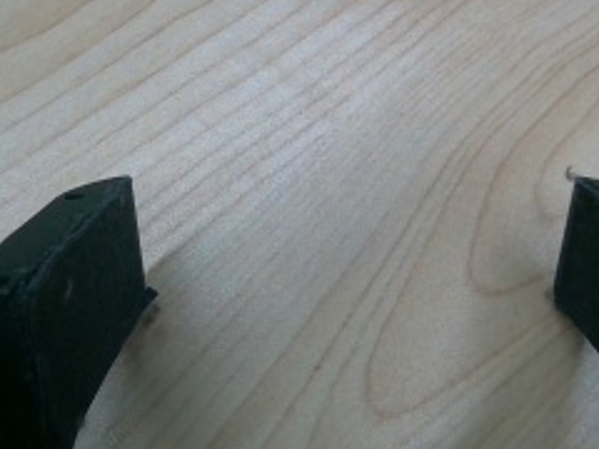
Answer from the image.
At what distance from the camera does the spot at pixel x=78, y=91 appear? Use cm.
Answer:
12.2 centimeters.
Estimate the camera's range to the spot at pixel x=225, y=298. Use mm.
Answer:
102 millimeters.
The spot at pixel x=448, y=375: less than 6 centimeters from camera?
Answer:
Nope.
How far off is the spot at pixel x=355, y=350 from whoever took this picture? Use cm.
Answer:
9.7 centimeters.
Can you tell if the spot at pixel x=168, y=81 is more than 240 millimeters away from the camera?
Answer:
Nope.
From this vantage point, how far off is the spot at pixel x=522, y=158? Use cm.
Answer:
11.3 centimeters.
